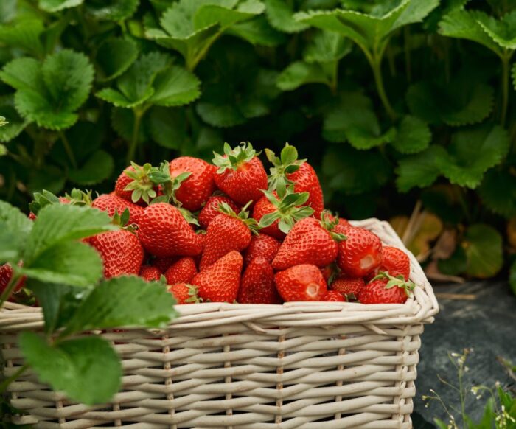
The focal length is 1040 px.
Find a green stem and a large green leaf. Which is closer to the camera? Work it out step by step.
Green stem: at (505, 85), depth ≈ 87.5 cm
Large green leaf: at (124, 306), depth ≈ 52.5 cm
Depths: 52.5 < 87.5
Answer: large green leaf
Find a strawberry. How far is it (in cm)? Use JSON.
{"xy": [308, 245], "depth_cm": 60.7}
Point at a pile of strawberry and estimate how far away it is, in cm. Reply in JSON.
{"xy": [243, 234], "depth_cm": 62.5}
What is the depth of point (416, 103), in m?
0.903
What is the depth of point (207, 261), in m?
0.631
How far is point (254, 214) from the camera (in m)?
0.641
